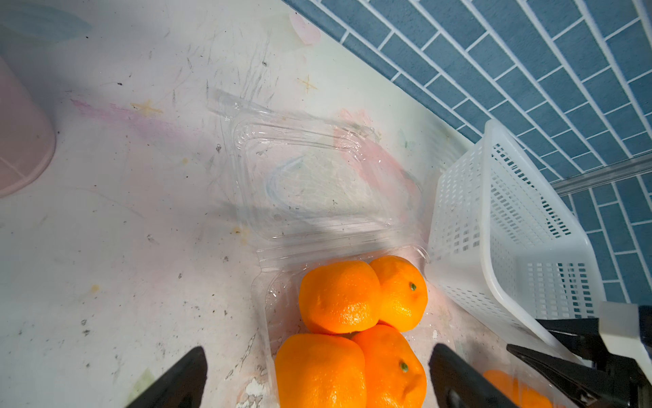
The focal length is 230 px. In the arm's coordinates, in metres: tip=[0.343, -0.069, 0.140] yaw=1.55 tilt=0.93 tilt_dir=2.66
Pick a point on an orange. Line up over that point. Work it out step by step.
Orange: at (320, 361)
Where the gripper would land: (242, 324)
Gap right in the image ≈ 0.038 m
Gap up in the image ≈ -0.019 m
Image right, in the arm's axes = (cos(yaw), sin(yaw)) = (cos(1.55), sin(1.55)) = (0.021, 1.000)
Image up, in the arm's axes = (-sin(yaw), cos(yaw)) = (-1.000, 0.021)
Move = gap right × image right + gap up × image up = 0.038 × (0.021, 1.000) + (-0.019) × (-1.000, 0.021) = (0.020, 0.038) m
Target = tip + move = (0.343, -0.069) + (0.020, 0.038) = (0.363, -0.031) m
Distance to move = √(0.020² + 0.038²) = 0.043 m
Lined up before the move (within 0.02 m)? 0.043 ≥ 0.02, so no
